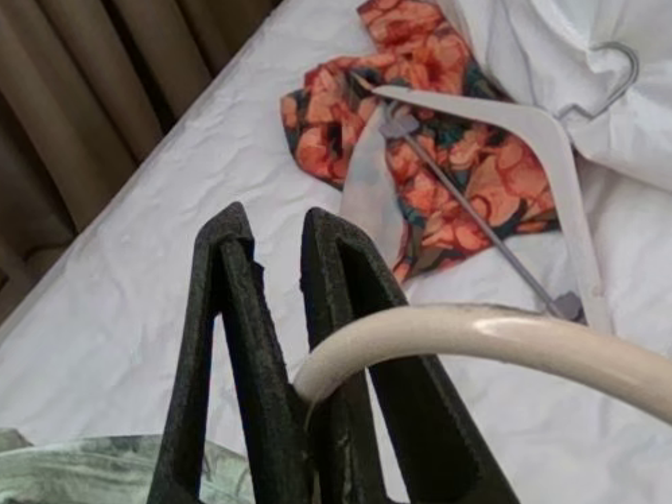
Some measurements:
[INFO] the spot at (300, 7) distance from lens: 130.6 cm
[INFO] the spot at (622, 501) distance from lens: 77.5 cm
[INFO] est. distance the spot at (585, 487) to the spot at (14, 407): 64.9 cm
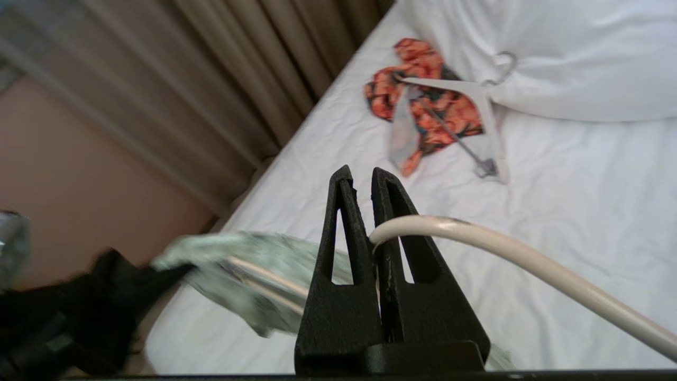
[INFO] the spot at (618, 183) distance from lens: 68.7 cm
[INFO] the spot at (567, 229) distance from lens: 68.0 cm
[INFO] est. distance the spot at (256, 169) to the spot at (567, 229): 162.5 cm
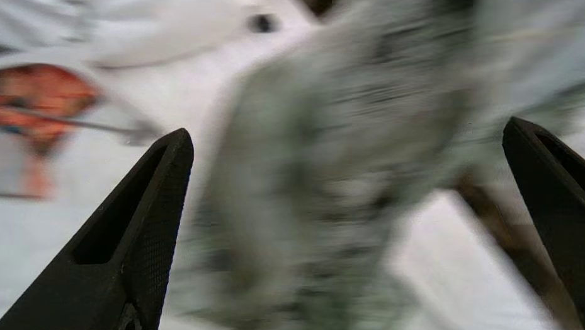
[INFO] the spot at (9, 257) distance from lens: 60.2 cm
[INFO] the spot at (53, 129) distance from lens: 73.4 cm
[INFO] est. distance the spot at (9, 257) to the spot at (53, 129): 23.4 cm
